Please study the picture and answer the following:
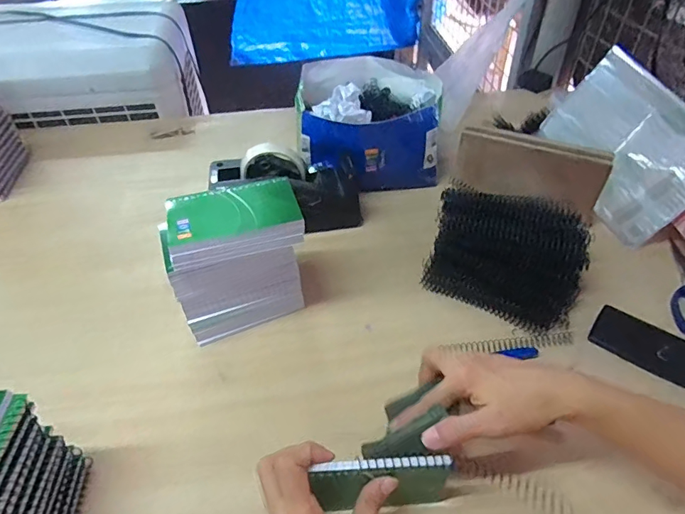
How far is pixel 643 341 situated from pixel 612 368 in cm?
5.6

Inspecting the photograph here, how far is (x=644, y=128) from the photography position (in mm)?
652

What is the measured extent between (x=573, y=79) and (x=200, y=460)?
109.8cm

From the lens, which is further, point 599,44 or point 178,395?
point 599,44

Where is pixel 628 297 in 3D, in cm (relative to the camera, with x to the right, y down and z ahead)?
(36.1, 5.2, 57.6)

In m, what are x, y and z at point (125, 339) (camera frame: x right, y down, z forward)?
(-0.269, 0.103, 0.566)

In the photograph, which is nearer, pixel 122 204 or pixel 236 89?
pixel 122 204

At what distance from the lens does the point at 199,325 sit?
0.515 metres

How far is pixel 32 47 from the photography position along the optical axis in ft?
3.001

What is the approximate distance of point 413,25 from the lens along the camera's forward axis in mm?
2062

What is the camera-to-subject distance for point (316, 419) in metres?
0.452

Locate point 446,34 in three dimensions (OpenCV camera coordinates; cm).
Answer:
(45.9, -98.1, 201.2)

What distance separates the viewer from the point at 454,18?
1948 millimetres

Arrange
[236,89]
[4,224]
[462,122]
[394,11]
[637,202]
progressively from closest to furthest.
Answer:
[637,202] → [4,224] → [462,122] → [394,11] → [236,89]

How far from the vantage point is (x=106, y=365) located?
0.537 metres

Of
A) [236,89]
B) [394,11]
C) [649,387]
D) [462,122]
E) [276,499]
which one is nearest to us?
[276,499]

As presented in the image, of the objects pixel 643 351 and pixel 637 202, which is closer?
pixel 643 351

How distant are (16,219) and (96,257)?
19.4 centimetres

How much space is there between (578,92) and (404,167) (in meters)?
0.324

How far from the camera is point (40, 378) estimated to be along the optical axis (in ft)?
1.711

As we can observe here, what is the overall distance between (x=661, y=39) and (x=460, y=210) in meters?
0.548

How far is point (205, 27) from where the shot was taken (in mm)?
2155

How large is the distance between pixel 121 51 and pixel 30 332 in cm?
59.7
